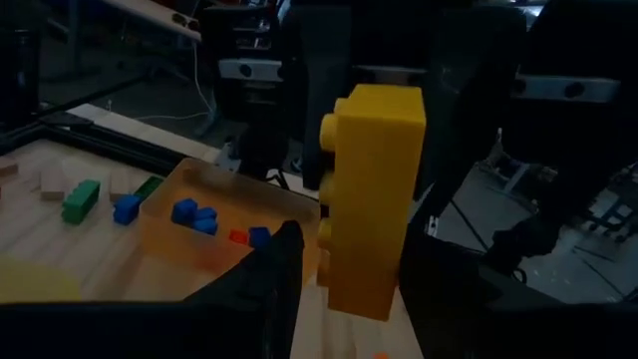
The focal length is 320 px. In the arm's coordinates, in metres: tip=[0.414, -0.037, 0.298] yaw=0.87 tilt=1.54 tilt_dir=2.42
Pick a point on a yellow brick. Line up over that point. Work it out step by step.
Yellow brick: at (371, 199)
Going straight down, the gripper lands at: (351, 238)
Error right in the picture ~ -0.007 m (as if seen from straight overhead; perspective puts the point's pixel right of the landing spot)
Error up in the picture ~ -0.020 m (as if seen from straight overhead; perspective puts the point's pixel above the landing spot)
Picture right, in the arm's axes = (cos(yaw), sin(yaw)) = (cos(0.87), sin(0.87)) = (0.645, 0.764)
Picture up, in the arm's axes = (-sin(yaw), cos(yaw)) = (-0.764, 0.645)
Move = error right * picture right + error up * picture up = -0.007 * (0.645, 0.764) + (-0.020) * (-0.764, 0.645) = (0.011, -0.018) m
New position = tip + move = (0.414, -0.037) + (0.011, -0.018) = (0.425, -0.055) m
Length of the move = sqrt(0.011**2 + (-0.018)**2) = 0.021 m
Lined up before moving (within 0.02 m)? 0.021 >= 0.02, so no
